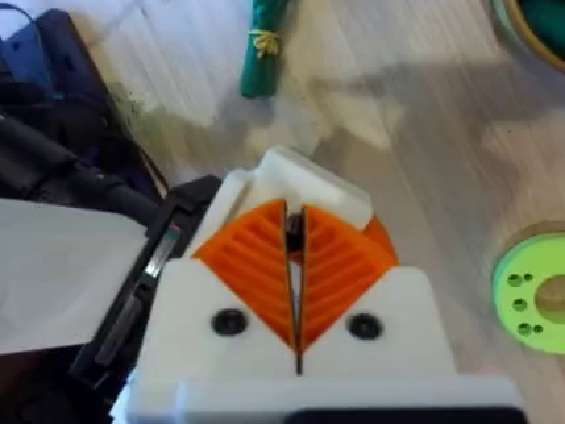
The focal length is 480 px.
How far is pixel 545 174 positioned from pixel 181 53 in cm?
28.8

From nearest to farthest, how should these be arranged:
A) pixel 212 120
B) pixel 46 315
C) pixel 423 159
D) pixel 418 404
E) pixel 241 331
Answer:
pixel 418 404 < pixel 241 331 < pixel 46 315 < pixel 423 159 < pixel 212 120

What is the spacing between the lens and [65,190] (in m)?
0.219

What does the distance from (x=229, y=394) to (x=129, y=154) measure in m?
0.342

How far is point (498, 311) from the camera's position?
0.351 metres

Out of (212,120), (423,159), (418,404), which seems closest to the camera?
(418,404)

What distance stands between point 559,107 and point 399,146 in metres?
0.109

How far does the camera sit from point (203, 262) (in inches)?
5.48

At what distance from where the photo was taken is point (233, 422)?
0.093 meters

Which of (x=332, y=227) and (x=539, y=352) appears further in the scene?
(x=539, y=352)

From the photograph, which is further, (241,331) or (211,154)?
(211,154)

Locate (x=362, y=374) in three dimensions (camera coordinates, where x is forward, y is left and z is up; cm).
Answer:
(10.4, -1.7, -3.5)

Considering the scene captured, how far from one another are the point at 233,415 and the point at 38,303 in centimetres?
11.9

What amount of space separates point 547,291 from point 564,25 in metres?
0.196

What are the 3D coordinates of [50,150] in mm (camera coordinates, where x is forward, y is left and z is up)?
(232, 111, 30)

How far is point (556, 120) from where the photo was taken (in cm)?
32.5

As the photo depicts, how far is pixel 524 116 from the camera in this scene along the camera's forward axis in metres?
0.329

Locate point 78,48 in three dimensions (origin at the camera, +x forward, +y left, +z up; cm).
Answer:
(39.2, 16.7, 13.5)

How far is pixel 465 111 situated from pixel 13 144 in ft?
0.925

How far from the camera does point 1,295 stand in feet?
0.545

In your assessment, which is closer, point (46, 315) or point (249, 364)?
point (249, 364)

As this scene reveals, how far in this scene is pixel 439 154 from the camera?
35.0cm

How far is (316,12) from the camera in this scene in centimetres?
34.7
